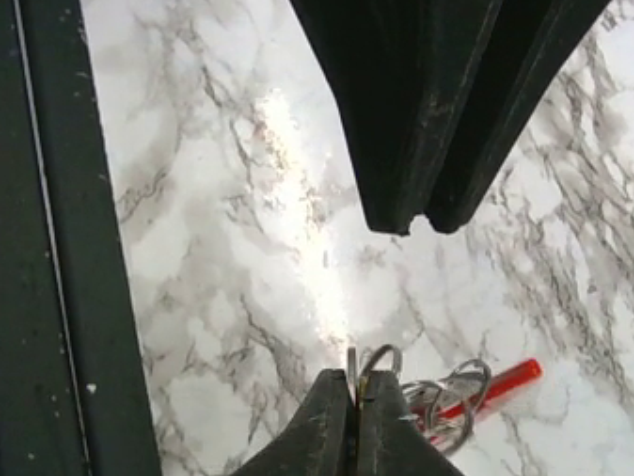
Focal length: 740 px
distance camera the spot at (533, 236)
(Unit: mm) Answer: Estimated at 461 millimeters.
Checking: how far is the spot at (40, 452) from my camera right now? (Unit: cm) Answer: Its depth is about 39.7 centimeters.
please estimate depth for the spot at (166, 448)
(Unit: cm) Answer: That's 40.1 centimeters.
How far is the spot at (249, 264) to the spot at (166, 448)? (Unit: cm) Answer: Looks like 11.3 centimeters.
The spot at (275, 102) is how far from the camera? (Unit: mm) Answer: Depth: 476 millimeters.
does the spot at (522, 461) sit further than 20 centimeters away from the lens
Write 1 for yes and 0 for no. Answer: 1
